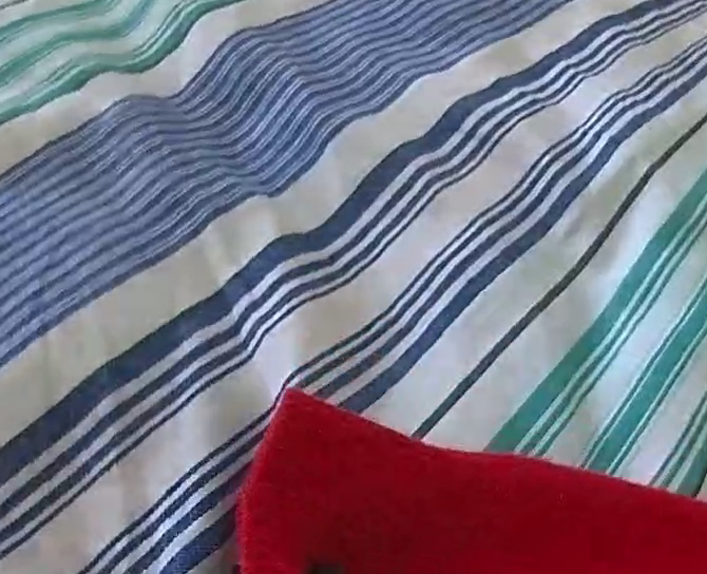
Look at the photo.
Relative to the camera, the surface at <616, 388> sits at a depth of 0.146 m.
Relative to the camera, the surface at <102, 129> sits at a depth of 0.169 m.
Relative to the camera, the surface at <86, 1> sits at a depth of 0.206 m.
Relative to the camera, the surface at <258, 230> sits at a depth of 0.158 m.
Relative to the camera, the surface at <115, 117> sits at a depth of 0.173 m.
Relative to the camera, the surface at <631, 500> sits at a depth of 0.122 m.
